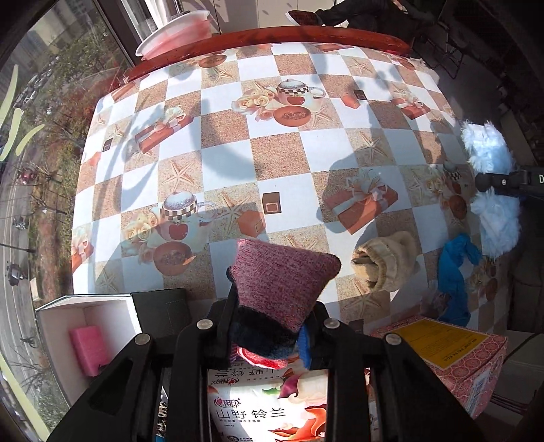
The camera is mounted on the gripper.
(1) Does the checked tablecloth at (299, 149) measure less than 3.2in from side to side?
Solution: Yes
(2) Guess how far the checked tablecloth at (299, 149) is from the lens. [inches] A rough figure will do.
Solution: 10in
(3) Compute the norm of the vector from the beige fleecy roll at (388, 265) to the checked tablecloth at (299, 149). [inches] A rough figure will do.
Solution: 7in
